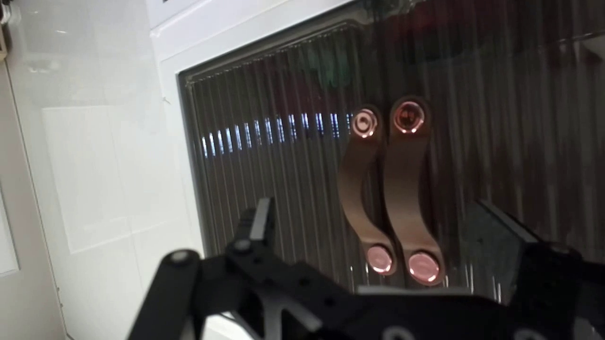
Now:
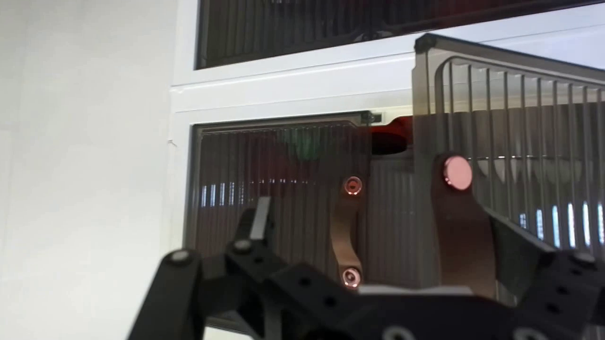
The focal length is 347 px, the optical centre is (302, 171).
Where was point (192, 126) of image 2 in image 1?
[178, 76]
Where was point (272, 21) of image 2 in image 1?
out of view
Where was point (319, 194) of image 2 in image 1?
[326, 141]
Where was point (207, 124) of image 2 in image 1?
[192, 68]
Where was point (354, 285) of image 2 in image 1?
[385, 269]
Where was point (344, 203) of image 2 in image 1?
[356, 152]
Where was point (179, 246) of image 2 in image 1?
[197, 218]
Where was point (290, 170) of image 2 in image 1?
[286, 112]
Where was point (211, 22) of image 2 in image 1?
out of view
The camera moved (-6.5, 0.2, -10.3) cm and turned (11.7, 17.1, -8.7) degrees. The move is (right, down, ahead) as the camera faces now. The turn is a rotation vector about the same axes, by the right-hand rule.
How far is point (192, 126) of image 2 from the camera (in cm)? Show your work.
Same point in image 1: (178, 76)
Lens distortion: small
Without the rotation = (178, 76) rotated by (-11.7, -17.1, 8.7) degrees = (66, 112)
Shift in x = 66 − 192 = -126 px
Pixels from centre = 66 − 302 = -236 px
Depth = (focal length × move right − pixels from centre × move ahead) ÷ shift = (347 × (-6.5) − (-236) × (-10.3)) ÷ (-126) = (-2255.5 − 2430.8) ÷ (-126) = -4686.3 ÷ (-126) = 37.2 cm
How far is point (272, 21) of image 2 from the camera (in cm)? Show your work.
Same point in image 1: out of view, so can't triangulate
Depth ≈ 34.0 cm
